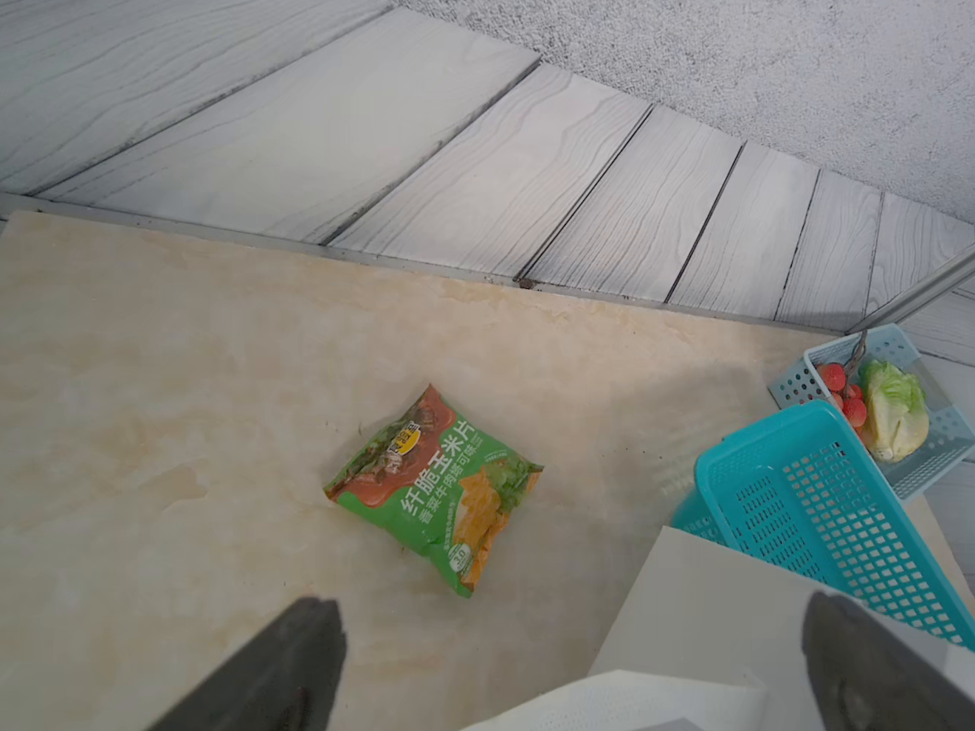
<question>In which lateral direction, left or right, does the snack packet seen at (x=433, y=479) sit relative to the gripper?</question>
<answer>Pretty sure it's left.</answer>
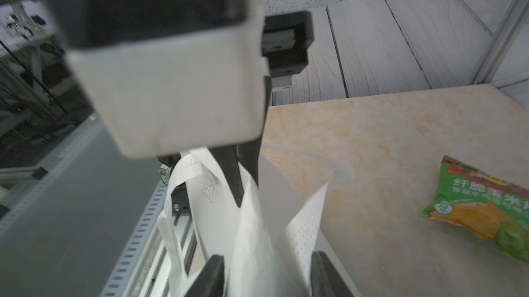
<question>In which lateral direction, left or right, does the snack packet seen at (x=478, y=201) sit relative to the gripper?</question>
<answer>Pretty sure it's right.</answer>
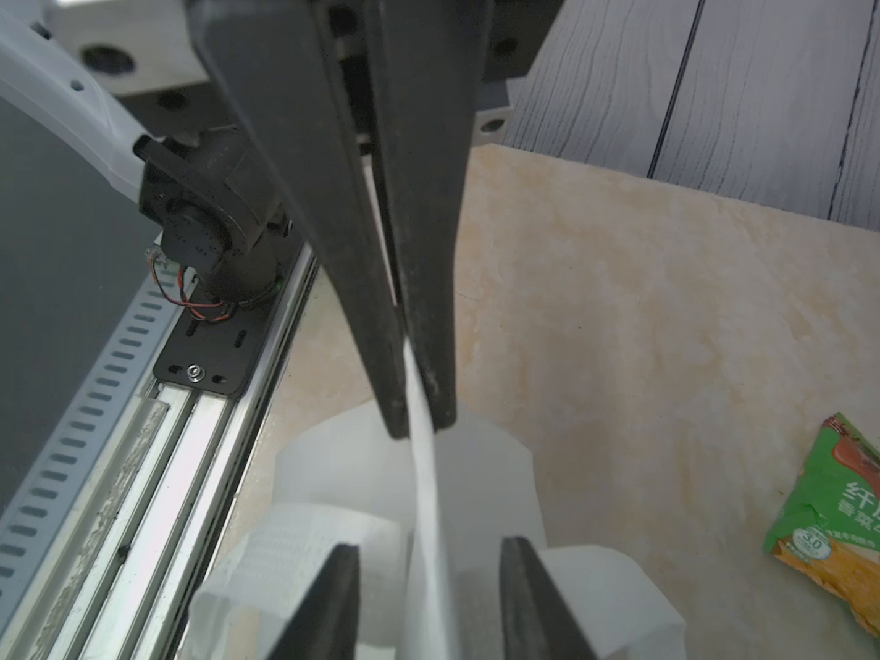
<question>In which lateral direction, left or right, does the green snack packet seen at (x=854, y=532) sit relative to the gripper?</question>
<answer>Pretty sure it's right.</answer>
